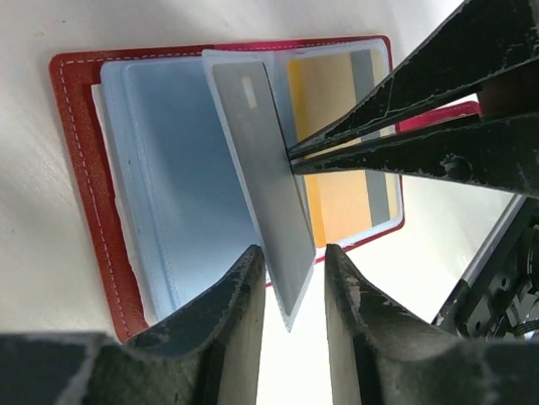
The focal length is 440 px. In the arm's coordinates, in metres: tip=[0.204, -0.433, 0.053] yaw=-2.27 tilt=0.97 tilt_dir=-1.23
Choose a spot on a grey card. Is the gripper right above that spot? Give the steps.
Grey card: pixel (263, 158)
Where the gripper would land: (288, 252)
Offset right in the image ≈ -0.005 m
Offset up in the image ≈ 0.032 m
Image right, in the arm's axes = (cos(yaw), sin(yaw)) = (cos(-2.27), sin(-2.27)) = (-0.644, -0.765)
Image up, in the arm's axes = (-sin(yaw), cos(yaw)) = (0.765, -0.644)
Move = offset right · image right + offset up · image up = -0.005 · (-0.644, -0.765) + 0.032 · (0.765, -0.644) = (0.028, -0.017) m
Target = tip + move = (0.204, -0.433) + (0.028, -0.017) = (0.232, -0.450) m
Length of the move = √(0.028² + (-0.017)²) = 0.033 m
Lined up (within 0.02 m)? 0.033 ≥ 0.02, so no
